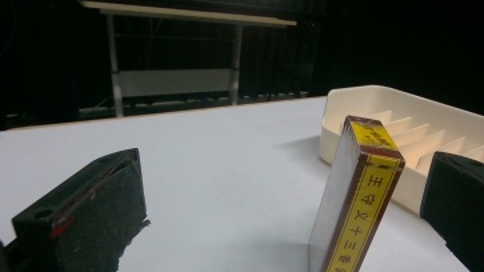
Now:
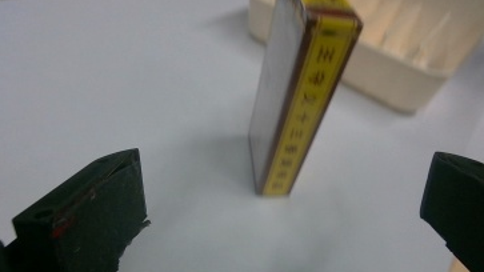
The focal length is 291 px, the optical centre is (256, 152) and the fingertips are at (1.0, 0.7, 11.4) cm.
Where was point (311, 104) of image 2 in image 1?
[363, 220]
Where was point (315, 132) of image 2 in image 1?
[368, 246]
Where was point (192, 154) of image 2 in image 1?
[254, 253]
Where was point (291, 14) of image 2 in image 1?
[349, 148]
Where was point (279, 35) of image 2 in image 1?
[340, 162]
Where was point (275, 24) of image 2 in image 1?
[338, 154]
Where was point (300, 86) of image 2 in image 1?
[354, 203]
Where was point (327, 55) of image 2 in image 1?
[376, 182]
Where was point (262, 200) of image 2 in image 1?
out of view
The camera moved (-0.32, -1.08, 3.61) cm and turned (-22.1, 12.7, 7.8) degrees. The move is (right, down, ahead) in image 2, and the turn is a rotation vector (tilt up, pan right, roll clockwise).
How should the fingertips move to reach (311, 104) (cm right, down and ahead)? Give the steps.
In image 1: (363, 220)
Lens distortion: small, but the shift is too small to rely on once the turn is undone
Depth ≈ 14.1 cm
Right of the camera = (x - centre x) * depth / focal length = (311 - 256) * 14.1 / 291 = 2.7 cm
Down from the camera = (y - centre y) * depth / focal length = (104 - 152) * 14.1 / 291 = -2.3 cm
From the fingertips = (right, down, depth) - fingertips = (2.7, -2.3, 14.1) - (1.0, 0.7, 11.4) = (1.7, -3.0, 2.7) cm
If I closed now, would that point be between the fingertips? no
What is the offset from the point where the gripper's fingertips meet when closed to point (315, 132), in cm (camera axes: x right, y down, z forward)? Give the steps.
In image 1: (368, 246)
Lens distortion: small
With the camera's turn undone = (368, 246) rotated by (22.1, -12.7, -7.8) degrees = (299, 118)
Parallax in x = 299 - 315 = -16 px
Pixels from centre = 299 - 256 = 43 px
Depth = (focal length * move right - pixels from centre * move ahead) / parallax = (291 * (-0.32) - 43 * 3.61) / (-16) = (-93.12 - 155.23) / (-16) = -248.35 / (-16) = 15.5 cm
Right of the camera = (x - centre x) * depth / focal length = (315 - 256) * 15.5 / 291 = 3.1 cm
Down from the camera = (y - centre y) * depth / focal length = (132 - 152) * 15.5 / 291 = -1.1 cm
From the fingertips = (right, down, depth) - fingertips = (3.1, -1.1, 15.5) - (1.0, 0.7, 11.4) = (2.1, -1.8, 4.1) cm
If I closed now, would that point be between the fingertips? no
